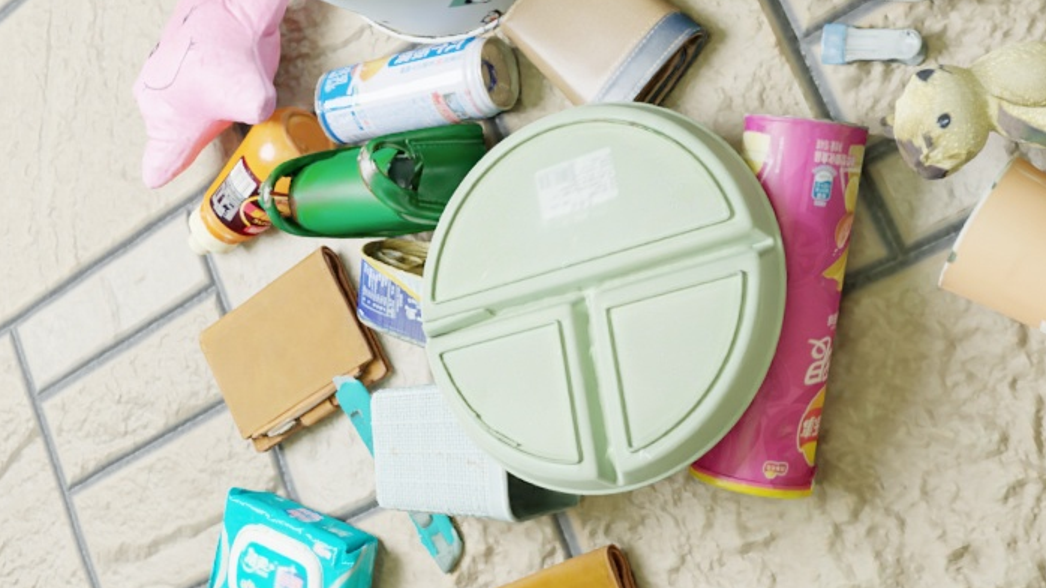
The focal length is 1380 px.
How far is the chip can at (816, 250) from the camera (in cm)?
78.3
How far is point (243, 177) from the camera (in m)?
0.971
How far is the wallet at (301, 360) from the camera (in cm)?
100.1
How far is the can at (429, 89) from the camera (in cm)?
92.4
